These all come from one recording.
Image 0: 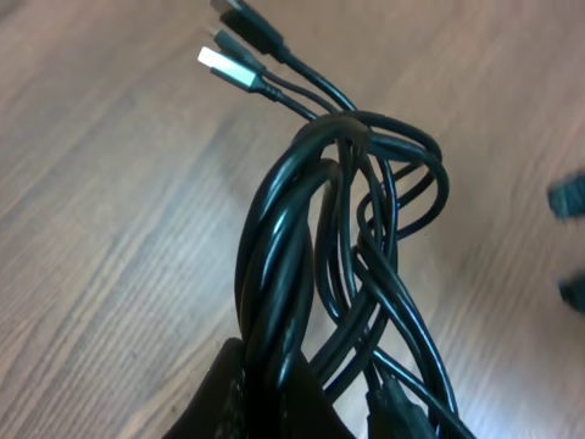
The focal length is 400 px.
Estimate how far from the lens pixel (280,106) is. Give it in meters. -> 0.423 metres
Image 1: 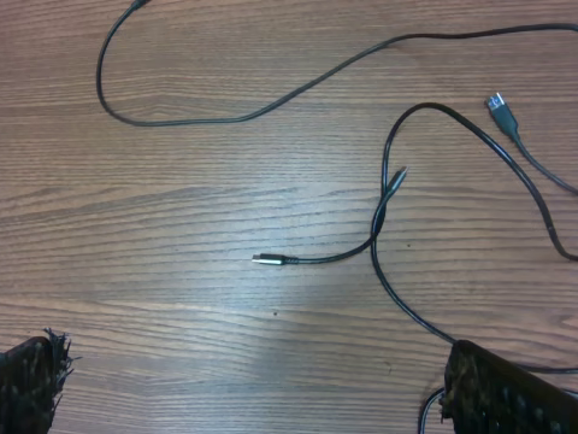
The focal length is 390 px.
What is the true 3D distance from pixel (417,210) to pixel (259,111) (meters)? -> 0.188 metres
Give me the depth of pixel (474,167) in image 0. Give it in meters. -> 0.438 metres
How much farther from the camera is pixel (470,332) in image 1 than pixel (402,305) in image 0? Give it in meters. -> 0.233 metres
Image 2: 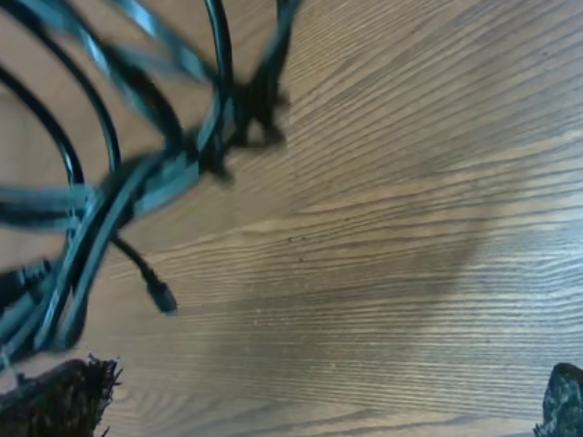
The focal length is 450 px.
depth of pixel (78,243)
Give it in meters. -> 0.144 metres
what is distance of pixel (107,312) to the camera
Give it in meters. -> 0.638 metres
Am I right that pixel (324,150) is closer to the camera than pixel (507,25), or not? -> no
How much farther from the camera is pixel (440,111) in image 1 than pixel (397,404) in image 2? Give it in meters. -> 0.091 metres
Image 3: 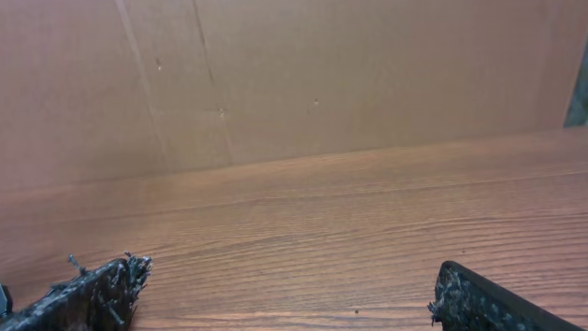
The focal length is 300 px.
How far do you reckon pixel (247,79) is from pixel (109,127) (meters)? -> 0.320 metres
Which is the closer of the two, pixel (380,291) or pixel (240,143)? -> pixel (380,291)
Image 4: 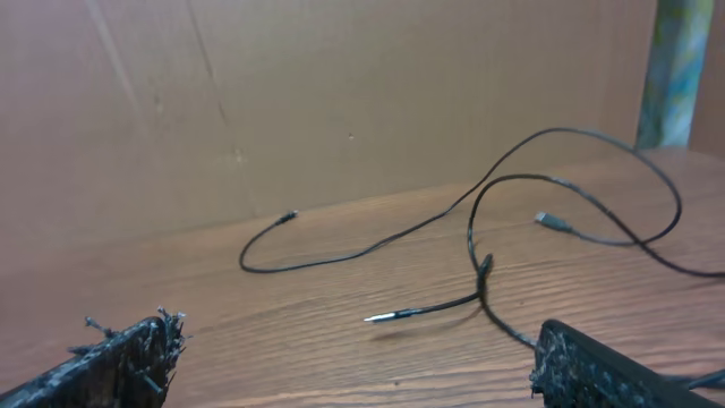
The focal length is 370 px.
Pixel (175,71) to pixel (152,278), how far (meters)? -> 0.314 metres
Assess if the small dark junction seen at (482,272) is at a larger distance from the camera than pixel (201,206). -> no
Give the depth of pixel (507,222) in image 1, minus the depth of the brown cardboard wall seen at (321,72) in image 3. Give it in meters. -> -0.182 metres
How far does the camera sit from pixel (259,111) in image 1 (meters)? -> 0.408 metres
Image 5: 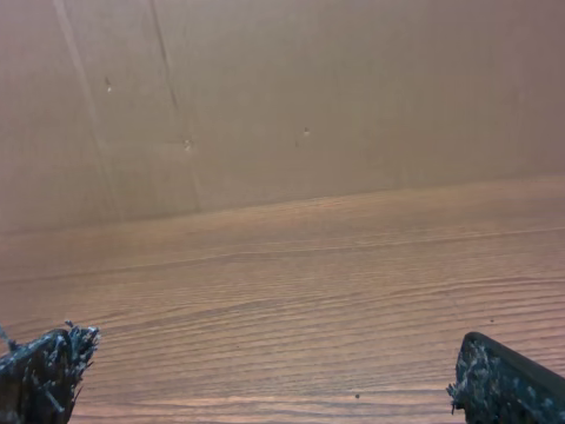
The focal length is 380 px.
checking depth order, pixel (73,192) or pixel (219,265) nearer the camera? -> pixel (219,265)
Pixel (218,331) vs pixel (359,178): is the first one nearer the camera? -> yes
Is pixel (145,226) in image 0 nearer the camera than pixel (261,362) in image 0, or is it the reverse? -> pixel (261,362) in image 0
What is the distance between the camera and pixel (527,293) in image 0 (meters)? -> 0.411 metres
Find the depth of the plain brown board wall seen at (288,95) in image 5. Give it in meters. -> 0.573 metres
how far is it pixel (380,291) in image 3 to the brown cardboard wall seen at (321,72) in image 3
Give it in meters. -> 0.402 metres
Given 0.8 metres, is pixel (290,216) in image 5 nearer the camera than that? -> yes
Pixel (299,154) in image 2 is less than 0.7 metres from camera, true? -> yes
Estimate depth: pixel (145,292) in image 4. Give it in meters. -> 0.498 metres
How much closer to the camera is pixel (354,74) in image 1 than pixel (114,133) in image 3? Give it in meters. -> 0.233 metres
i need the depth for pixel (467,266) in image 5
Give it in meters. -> 0.416 metres
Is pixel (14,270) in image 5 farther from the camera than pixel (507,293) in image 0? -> yes
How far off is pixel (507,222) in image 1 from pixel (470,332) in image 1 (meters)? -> 0.110 metres
